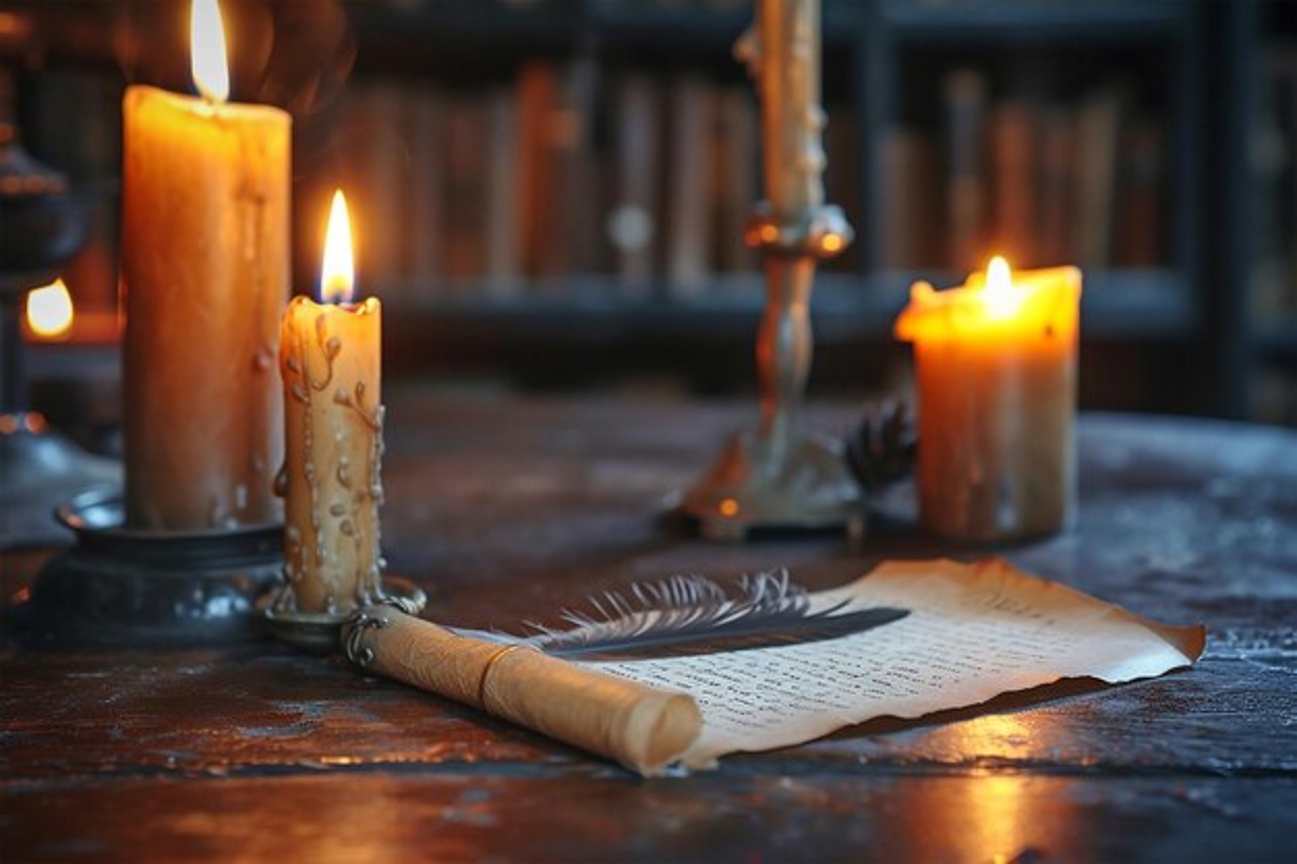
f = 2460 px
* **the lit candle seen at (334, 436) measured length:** 14 centimeters.
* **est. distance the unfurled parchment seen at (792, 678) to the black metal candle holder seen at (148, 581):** 24 centimeters.
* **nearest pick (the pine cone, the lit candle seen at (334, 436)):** The lit candle.
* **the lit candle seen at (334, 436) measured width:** 3 centimeters.
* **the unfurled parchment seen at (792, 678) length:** 28 centimeters.
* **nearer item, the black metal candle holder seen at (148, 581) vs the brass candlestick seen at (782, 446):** The black metal candle holder.
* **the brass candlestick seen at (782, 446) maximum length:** 14 centimeters.
